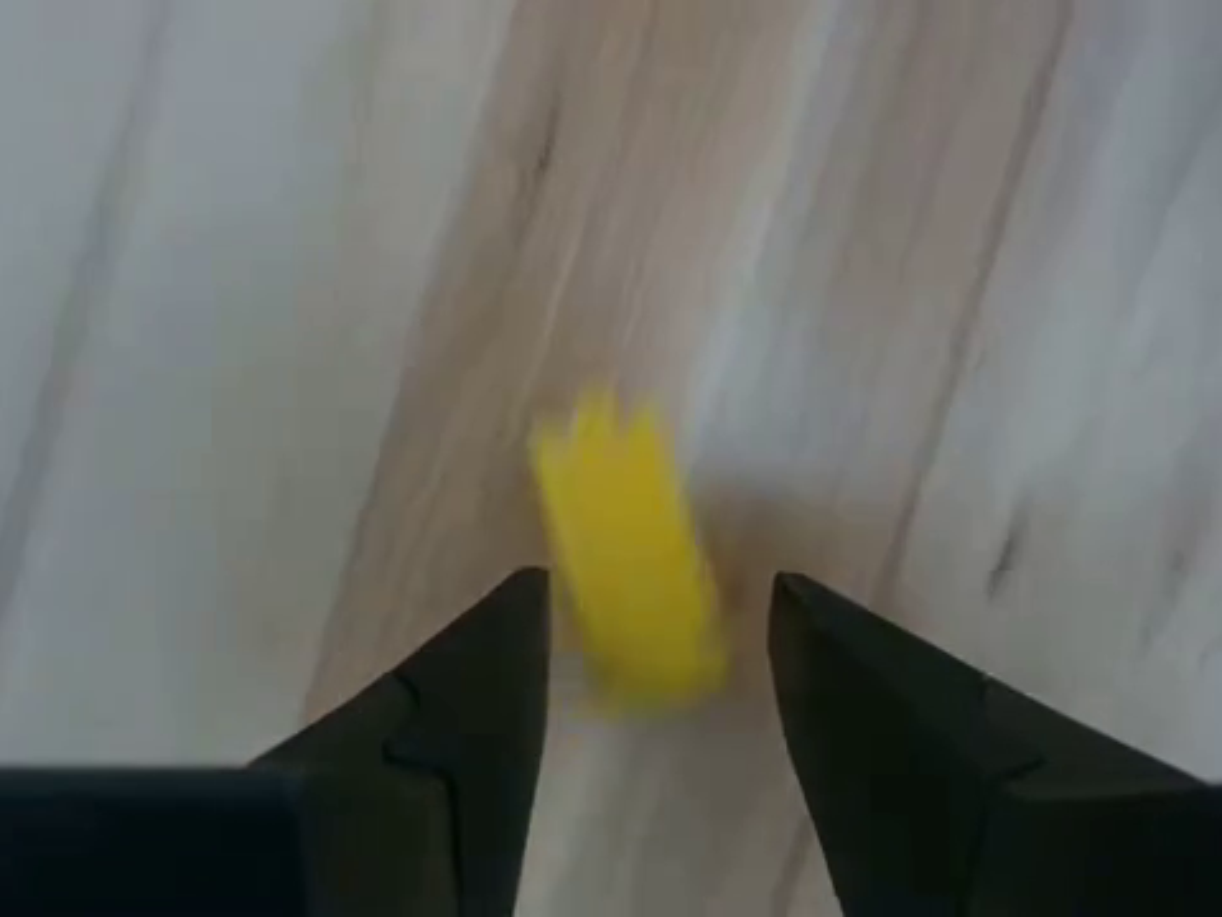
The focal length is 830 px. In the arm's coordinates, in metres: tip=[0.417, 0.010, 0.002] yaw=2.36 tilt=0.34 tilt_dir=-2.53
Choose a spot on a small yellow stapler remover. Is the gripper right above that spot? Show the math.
Small yellow stapler remover: pixel (625, 566)
Going straight down, the gripper lands at: (661, 604)
Offset right in the picture ≈ -0.005 m
Offset up in the picture ≈ 0.006 m
Picture right, in the arm's axes = (cos(yaw), sin(yaw)) = (cos(2.36), sin(2.36)) = (-0.710, 0.704)
Picture up, in the arm's axes = (-sin(yaw), cos(yaw)) = (-0.704, -0.710)
Move = offset right × picture right + offset up × picture up = -0.005 × (-0.710, 0.704) + 0.006 × (-0.704, -0.710) = (-0.001, -0.008) m
Goal = tip + move = (0.417, 0.010) + (-0.001, -0.008) = (0.416, 0.002) m
Distance to move = √((-0.001)² + (-0.008)²) = 0.008 m
Lined up (within 0.02 m)? 0.008 < 0.02, so yes
